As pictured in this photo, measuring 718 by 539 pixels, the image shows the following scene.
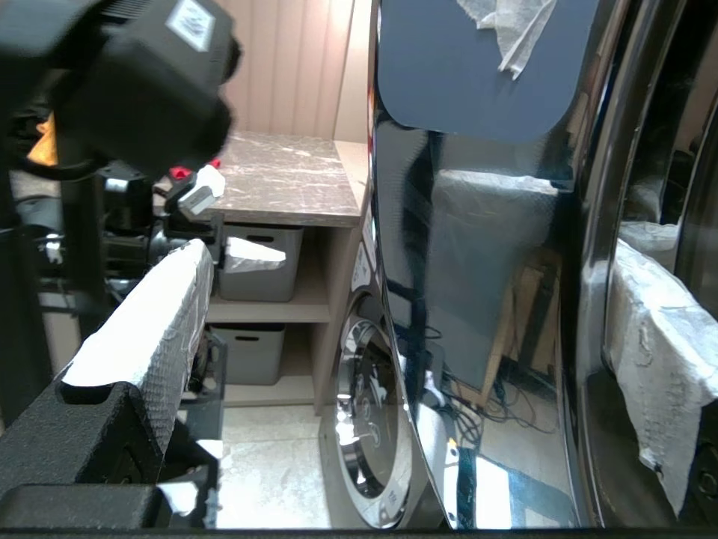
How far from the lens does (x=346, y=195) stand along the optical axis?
1.406 metres

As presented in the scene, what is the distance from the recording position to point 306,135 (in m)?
1.700

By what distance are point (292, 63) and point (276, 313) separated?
2.628 ft

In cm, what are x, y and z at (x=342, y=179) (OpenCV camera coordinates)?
(-4.8, -27.3, 148.2)

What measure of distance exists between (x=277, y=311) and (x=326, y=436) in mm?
452

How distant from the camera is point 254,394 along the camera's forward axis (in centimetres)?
184.0

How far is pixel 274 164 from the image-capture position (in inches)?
58.54

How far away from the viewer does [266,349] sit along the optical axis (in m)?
1.723

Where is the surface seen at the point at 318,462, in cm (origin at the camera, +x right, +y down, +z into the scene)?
(-14.0, 66.6, 168.3)

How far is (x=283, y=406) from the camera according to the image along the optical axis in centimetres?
187.1

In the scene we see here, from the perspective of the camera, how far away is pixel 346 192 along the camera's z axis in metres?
1.414

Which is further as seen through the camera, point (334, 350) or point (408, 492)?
point (334, 350)

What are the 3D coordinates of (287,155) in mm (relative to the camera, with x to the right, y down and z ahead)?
(-226, -362, 1553)

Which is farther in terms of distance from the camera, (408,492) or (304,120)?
(304,120)

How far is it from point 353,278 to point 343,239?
17.6 cm

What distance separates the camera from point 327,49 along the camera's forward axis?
1541 millimetres

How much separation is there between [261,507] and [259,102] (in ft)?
4.279

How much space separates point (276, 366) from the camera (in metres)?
1.791

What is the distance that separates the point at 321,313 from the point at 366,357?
443 mm

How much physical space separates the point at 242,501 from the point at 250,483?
0.209 ft
